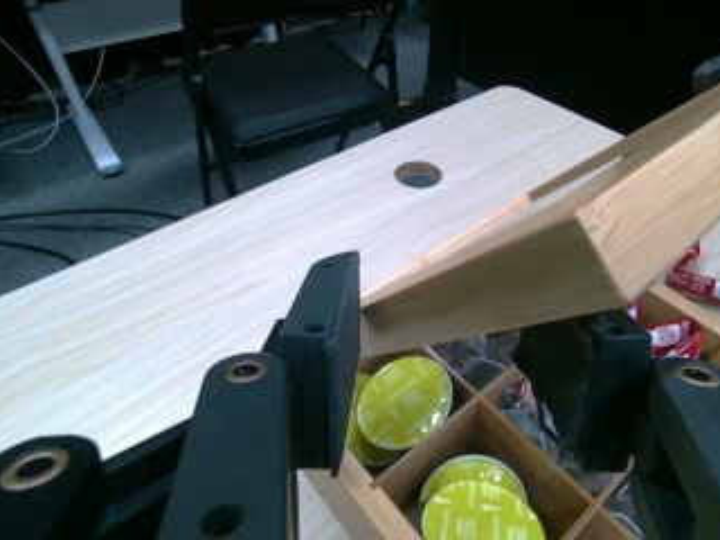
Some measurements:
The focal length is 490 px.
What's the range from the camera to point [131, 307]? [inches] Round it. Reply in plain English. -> Around 16 inches.
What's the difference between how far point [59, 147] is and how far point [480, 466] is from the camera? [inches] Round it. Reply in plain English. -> 60 inches behind.
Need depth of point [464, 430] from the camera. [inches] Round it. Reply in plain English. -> The depth is 10 inches.
